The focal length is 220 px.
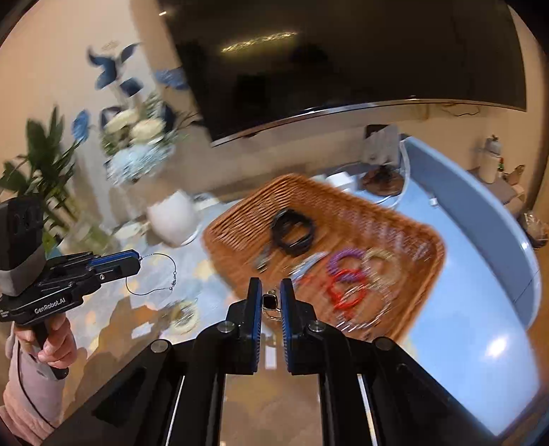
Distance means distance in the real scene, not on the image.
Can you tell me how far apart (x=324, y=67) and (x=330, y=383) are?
13.98 inches

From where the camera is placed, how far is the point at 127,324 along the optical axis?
29.6 centimetres

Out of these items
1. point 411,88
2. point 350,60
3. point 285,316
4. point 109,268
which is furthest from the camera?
point 411,88

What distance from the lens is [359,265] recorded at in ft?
0.82

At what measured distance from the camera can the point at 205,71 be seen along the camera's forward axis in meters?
0.25

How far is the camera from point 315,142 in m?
0.45

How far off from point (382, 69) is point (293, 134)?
0.764 ft

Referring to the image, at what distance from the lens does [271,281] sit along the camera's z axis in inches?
10.91

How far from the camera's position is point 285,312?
9.1 centimetres

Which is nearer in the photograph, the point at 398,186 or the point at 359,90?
the point at 359,90

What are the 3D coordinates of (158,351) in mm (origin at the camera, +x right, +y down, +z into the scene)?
(-41, 45, 59)

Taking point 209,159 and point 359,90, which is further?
point 209,159

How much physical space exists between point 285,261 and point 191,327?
0.17 metres

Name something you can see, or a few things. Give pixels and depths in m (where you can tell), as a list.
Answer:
- leafy plant [45, 171]
- cream bead bracelet [185, 316]
- black stone [270, 302]: 0.124 m

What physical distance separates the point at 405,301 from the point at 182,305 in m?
0.31

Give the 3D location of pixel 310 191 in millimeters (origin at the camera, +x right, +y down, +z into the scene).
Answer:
(59, -52, 346)

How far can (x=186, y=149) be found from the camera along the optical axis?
0.43 metres

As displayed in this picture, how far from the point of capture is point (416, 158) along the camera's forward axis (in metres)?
0.35
